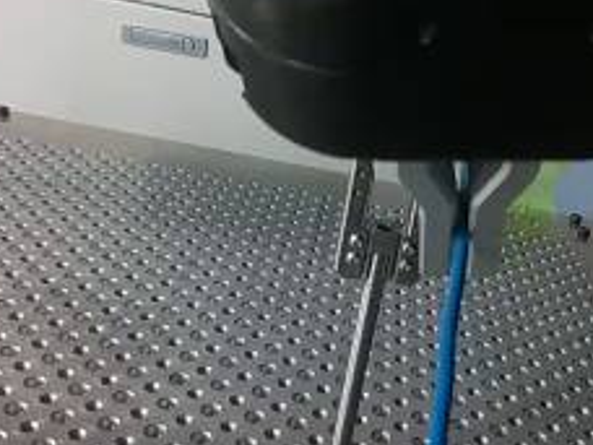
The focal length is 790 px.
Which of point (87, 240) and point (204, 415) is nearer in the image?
point (204, 415)

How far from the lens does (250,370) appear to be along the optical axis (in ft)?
1.335

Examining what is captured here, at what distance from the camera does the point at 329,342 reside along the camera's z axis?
1.446ft

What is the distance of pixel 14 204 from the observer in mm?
545

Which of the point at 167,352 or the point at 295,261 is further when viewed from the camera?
the point at 295,261

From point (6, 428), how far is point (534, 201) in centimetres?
49.7

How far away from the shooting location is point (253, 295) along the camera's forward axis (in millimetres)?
478

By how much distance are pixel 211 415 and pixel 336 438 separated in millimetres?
79

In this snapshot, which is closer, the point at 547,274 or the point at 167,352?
the point at 167,352

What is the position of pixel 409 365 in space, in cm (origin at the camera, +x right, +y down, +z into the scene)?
(6.2, 7.9, 43.0)

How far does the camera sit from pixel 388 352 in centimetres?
43.9

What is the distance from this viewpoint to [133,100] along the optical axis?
116.5 cm

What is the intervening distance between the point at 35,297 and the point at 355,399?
0.698 feet

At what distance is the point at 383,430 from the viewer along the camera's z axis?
375 mm

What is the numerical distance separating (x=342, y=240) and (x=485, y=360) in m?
0.200

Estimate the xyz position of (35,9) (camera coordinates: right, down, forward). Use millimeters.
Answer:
(-350, -289, 1132)

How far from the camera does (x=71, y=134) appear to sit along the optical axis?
68.6cm
